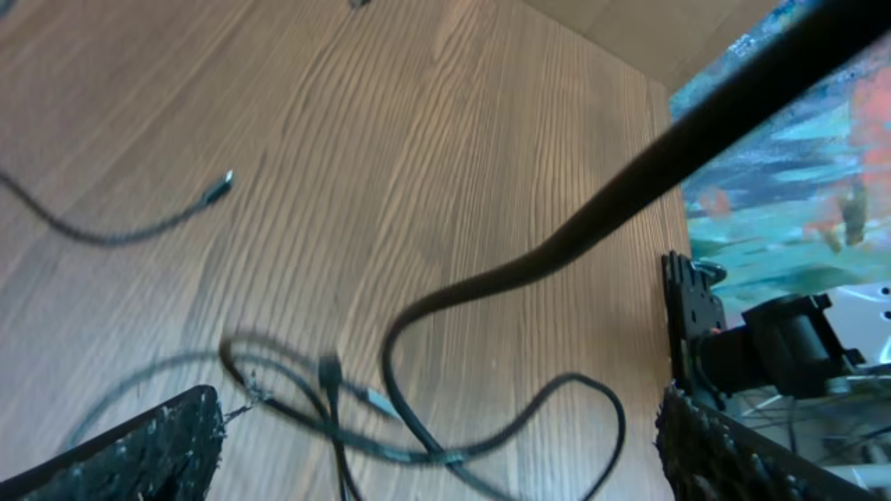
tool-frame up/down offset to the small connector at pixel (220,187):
Down 2 inches.
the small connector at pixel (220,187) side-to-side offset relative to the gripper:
Left 8 inches.
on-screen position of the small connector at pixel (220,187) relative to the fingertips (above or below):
Above.
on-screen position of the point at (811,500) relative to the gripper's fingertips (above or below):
Below.
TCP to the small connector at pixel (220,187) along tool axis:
12 inches.
